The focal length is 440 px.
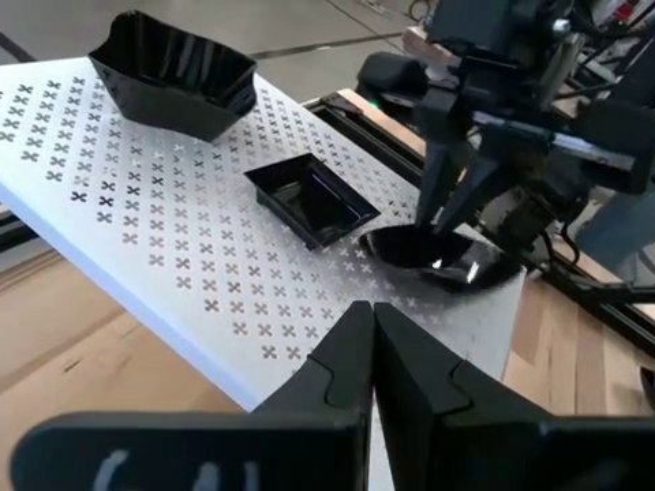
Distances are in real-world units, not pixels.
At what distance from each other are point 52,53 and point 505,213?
2.212 m

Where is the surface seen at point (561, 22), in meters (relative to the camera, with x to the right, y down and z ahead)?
(0.121, -0.116, 0.226)

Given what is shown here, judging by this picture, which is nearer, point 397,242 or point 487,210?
point 397,242

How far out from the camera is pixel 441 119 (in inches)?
10.70

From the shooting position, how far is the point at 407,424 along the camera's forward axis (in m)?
0.073

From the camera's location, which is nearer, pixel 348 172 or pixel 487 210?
pixel 348 172

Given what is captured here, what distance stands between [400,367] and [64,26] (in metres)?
2.778

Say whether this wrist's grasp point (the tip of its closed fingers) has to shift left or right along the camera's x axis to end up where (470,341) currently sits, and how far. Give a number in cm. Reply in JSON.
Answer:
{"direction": "right", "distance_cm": 6.7}

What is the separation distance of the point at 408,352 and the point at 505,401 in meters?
0.020

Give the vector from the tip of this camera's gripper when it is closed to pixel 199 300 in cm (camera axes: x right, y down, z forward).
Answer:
(-6.7, 0.3, 8.0)

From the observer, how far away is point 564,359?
0.541 m

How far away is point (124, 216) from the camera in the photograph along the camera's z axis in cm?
20.4

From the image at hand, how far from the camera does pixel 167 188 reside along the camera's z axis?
9.01 inches

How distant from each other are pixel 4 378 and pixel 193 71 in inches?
8.96

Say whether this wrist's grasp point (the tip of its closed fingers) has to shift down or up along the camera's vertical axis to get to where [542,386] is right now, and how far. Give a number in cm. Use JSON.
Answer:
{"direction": "down", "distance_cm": 13.9}

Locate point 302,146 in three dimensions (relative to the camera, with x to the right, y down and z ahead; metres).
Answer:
(-0.018, -0.071, 0.319)

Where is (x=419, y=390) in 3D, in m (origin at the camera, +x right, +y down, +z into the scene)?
(0.014, 0.022, 0.066)

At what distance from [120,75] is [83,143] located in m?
0.039

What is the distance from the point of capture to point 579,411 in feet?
1.588

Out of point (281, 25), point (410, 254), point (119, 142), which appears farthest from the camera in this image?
point (281, 25)

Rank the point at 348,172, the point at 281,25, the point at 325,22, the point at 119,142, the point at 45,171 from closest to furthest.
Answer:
the point at 45,171 < the point at 119,142 < the point at 348,172 < the point at 281,25 < the point at 325,22

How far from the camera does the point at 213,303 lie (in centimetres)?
19.1

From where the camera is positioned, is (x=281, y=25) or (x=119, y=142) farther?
(x=281, y=25)

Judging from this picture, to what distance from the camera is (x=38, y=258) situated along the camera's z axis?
34.2cm

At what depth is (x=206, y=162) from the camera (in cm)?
25.8

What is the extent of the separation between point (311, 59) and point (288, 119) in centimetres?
286.4

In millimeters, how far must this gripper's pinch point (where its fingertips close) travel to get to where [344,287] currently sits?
123
